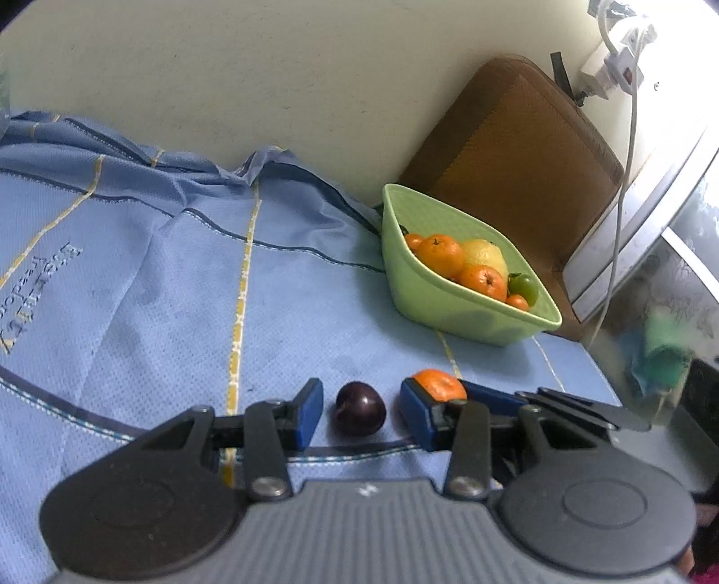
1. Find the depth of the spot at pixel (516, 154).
34.1 cm.
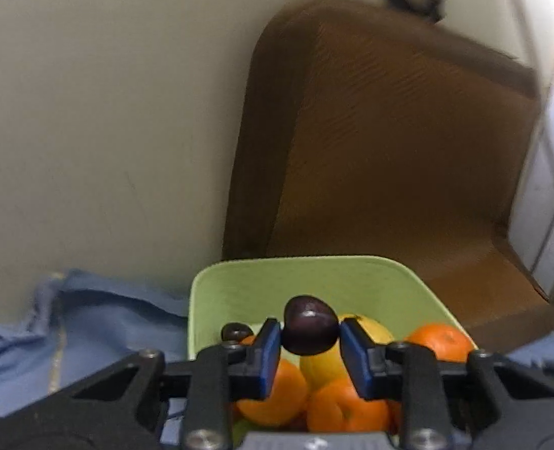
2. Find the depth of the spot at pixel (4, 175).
22.2 cm.
